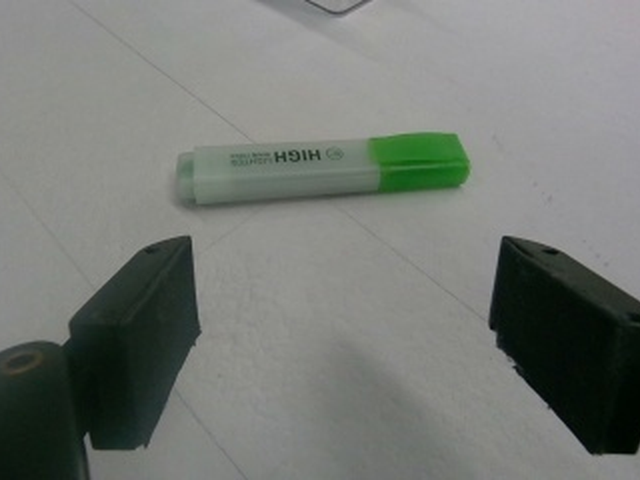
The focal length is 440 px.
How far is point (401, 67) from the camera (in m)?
0.24
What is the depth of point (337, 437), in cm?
13.2
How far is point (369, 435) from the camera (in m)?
0.13
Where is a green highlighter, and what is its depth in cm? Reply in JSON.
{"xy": [405, 163], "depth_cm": 18.0}
